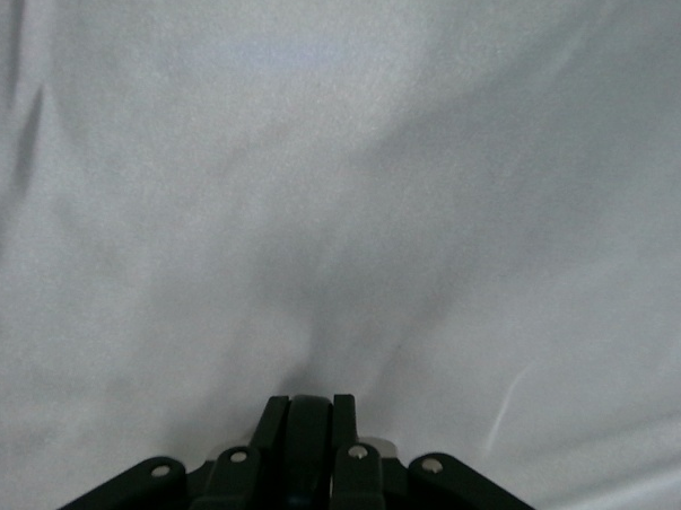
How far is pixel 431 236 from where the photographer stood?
17.6 centimetres

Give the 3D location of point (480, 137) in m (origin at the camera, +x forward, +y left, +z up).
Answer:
(0.168, -0.054, 0.045)

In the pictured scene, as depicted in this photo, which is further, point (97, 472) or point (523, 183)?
point (97, 472)

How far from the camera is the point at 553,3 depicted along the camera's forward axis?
158 mm

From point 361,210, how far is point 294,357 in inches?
2.69

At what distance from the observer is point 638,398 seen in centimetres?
19.5

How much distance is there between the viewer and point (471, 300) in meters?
0.182

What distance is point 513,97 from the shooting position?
0.541 feet

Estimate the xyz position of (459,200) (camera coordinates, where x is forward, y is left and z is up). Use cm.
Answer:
(17.3, -4.7, 2.2)

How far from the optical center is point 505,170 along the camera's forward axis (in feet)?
0.561

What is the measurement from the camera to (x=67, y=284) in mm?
177

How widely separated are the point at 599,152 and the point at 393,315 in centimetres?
10.3

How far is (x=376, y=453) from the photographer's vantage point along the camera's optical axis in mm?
117

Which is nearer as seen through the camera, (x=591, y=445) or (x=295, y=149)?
(x=295, y=149)

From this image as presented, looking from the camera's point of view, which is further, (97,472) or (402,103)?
(97,472)

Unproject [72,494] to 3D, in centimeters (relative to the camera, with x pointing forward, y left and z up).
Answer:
(19.8, 12.3, -11.1)

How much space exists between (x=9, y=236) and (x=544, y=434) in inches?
9.59

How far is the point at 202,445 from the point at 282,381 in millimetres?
48

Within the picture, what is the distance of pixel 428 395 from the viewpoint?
191mm

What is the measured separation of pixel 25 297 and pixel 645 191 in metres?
0.256

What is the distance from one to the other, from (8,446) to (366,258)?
0.591 ft
